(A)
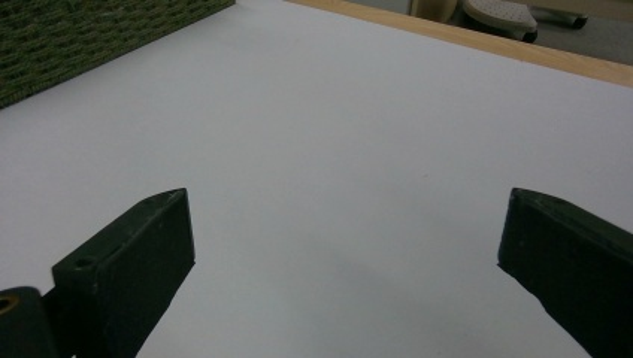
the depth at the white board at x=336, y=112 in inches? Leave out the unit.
12.3

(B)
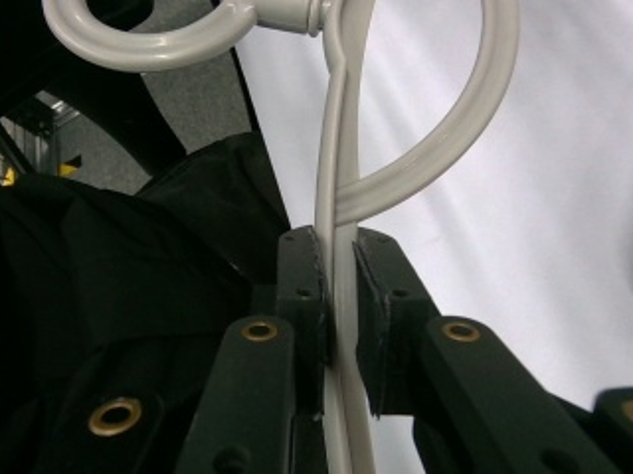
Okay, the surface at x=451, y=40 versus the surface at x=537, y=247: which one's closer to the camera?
surface at x=537, y=247

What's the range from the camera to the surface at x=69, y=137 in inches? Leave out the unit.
56.3

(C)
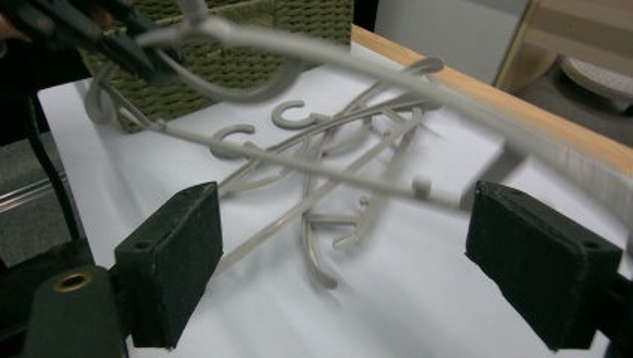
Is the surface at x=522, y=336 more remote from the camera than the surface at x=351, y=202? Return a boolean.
False

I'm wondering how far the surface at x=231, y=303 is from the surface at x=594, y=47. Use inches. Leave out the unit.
57.4

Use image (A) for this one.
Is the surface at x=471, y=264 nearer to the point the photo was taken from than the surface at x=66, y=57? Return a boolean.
True

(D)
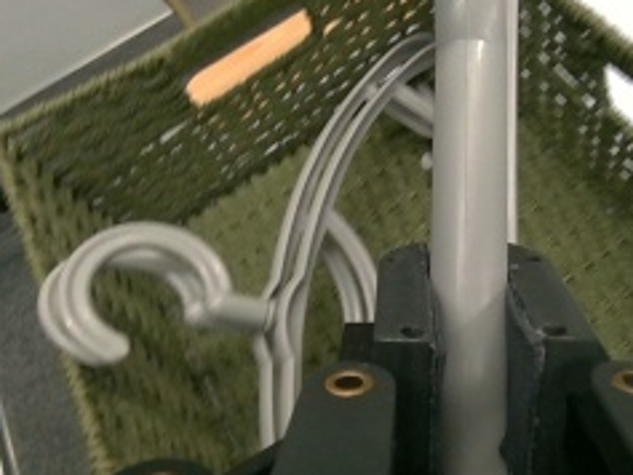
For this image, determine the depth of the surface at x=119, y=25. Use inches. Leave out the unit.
55.1

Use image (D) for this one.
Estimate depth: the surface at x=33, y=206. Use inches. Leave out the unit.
11.4

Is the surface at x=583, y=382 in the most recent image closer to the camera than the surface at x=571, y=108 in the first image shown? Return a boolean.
True

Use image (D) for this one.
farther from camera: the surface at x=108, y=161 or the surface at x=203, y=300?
surface at x=108, y=161

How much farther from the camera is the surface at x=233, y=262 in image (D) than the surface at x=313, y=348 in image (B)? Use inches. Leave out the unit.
11.4

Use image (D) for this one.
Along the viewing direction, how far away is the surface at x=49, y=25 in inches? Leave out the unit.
52.6

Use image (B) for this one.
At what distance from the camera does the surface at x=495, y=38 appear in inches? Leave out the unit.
3.8

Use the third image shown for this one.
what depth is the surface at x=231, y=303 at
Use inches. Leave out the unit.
10.2

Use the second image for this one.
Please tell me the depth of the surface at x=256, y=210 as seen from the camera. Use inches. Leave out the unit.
14.9

